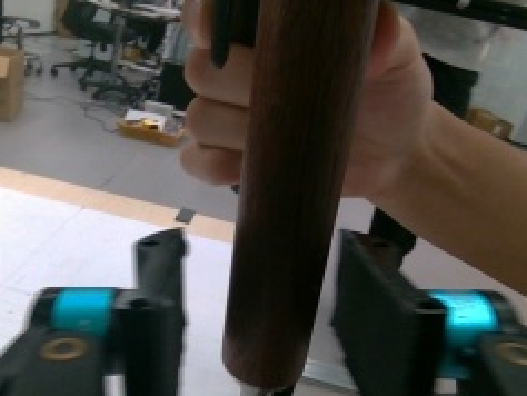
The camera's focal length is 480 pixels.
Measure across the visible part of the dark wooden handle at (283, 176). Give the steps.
Real span ≈ 1.7 cm
Edges: (246, 169), (340, 188)
Span in the image = √((340 − 246)² + (188 − 169)²) = 96 px
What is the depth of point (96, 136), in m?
3.019
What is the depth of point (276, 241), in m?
0.088
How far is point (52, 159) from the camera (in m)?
2.545
